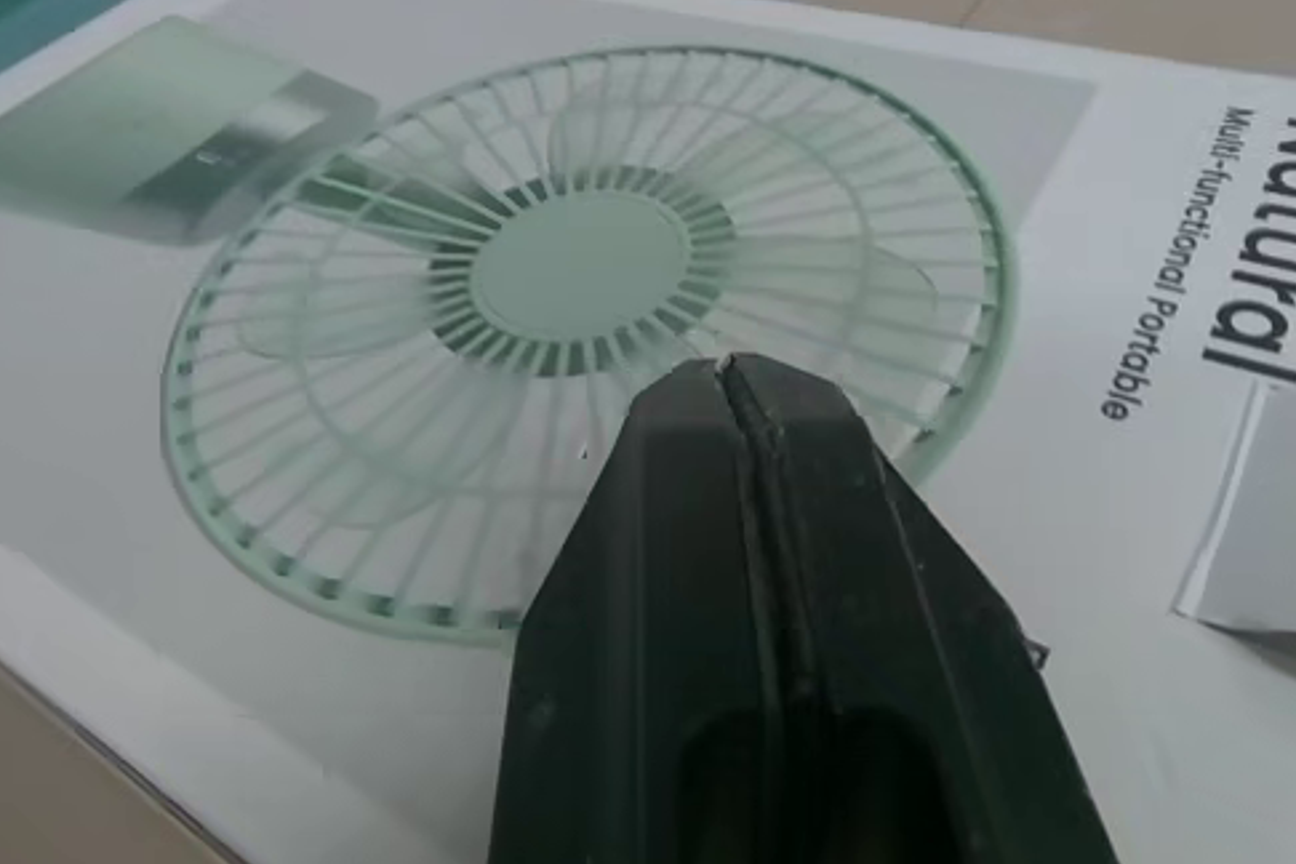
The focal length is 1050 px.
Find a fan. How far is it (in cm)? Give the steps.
Position in the image: (414, 356)
Opposite edges: (176, 483), (970, 162)
Size in pixels = sqrt((970 - 176)^2 + (483 - 162)^2) = 856 px
Actual size ≈ 11.0 cm
Distance from the camera = focal length * actual size / size in pixels = 1050 * 11.0 / 856 = 13.5 cm
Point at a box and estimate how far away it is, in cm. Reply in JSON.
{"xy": [249, 324], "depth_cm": 14.2}
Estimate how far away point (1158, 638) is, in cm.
9.7
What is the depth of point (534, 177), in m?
0.155
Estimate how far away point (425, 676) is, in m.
0.097
